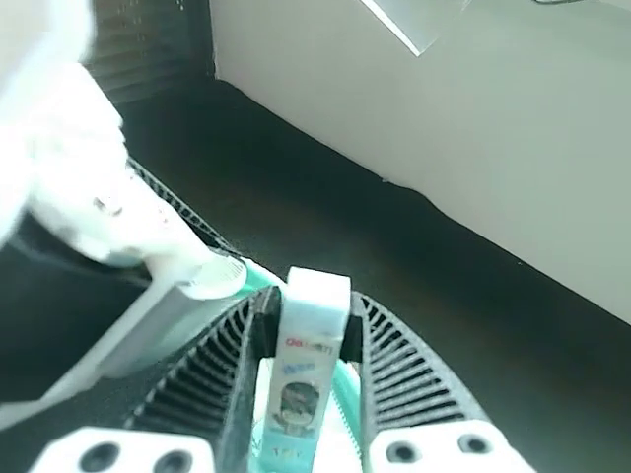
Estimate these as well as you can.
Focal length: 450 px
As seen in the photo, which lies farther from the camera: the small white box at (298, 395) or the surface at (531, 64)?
The surface at (531, 64), it's more distant.
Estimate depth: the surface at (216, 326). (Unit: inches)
About 4.4 inches from the camera.
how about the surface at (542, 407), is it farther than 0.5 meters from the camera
Nope.
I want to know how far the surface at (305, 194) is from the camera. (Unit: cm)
Somewhere near 49.1 centimeters.
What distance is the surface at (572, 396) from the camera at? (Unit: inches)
Looks like 13.0 inches.
